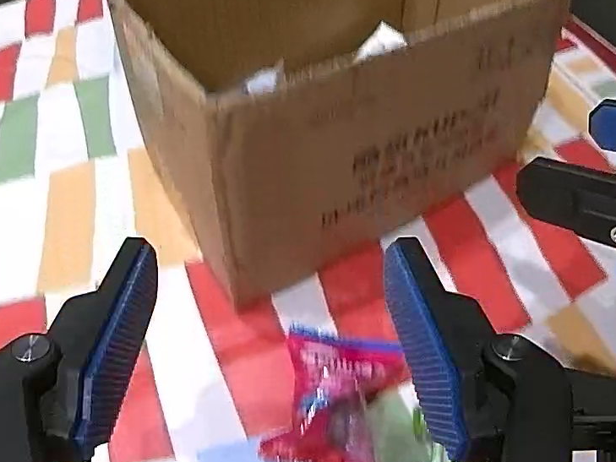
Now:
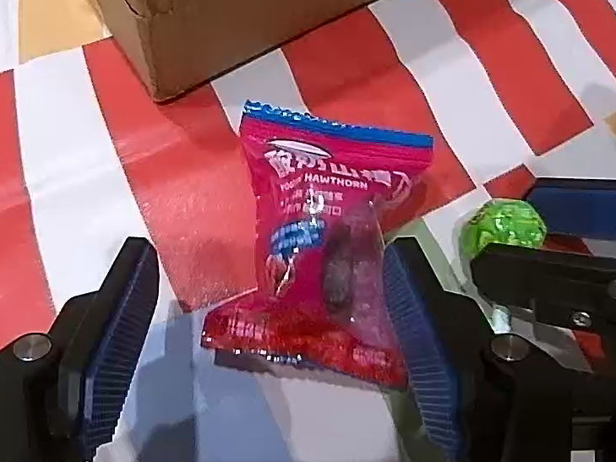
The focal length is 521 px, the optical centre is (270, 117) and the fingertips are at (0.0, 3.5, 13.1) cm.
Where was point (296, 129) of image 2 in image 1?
[318, 340]
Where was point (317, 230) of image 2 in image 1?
[327, 395]
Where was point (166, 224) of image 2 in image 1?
[239, 388]
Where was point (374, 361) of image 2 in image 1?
out of view
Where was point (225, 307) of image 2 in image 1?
[272, 438]
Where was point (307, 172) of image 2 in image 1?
[323, 365]
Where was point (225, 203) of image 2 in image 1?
[275, 377]
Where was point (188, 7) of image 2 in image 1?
[259, 263]
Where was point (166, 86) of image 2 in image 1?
[242, 300]
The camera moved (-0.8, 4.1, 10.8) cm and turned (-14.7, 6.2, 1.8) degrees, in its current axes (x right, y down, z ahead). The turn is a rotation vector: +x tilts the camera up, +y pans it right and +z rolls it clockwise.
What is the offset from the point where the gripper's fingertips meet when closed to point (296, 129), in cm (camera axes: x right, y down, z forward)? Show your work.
In image 1: (318, 340)
Lens distortion: too large to triangulate
Depth by eye ≈ 14.4 cm
Right of the camera = (x − centre x) × depth / focal length = (296 − 270) × 14.4 / 521 = 0.7 cm
Down from the camera = (y − centre y) × depth / focal length = (129 − 117) × 14.4 / 521 = 0.3 cm
Offset = (right, down, depth) − fingertips = (0.7, 0.3, 14.4) − (0.0, 3.5, 13.1) = (0.7, -3.2, 1.3) cm
Would closing now pinch that exact spot? no
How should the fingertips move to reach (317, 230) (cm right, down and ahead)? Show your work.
In image 1: (327, 395)
Lens distortion: too large to triangulate
Depth by eye ≈ 12.6 cm
Right of the camera = (x − centre x) × depth / focal length = (317 − 270) × 12.6 / 521 = 1.1 cm
Down from the camera = (y − centre y) × depth / focal length = (230 − 117) × 12.6 / 521 = 2.7 cm
Offset = (right, down, depth) − fingertips = (1.1, 2.7, 12.6) − (0.0, 3.5, 13.1) = (1.1, -0.8, -0.5) cm
Would closing now pinch that exact spot? yes
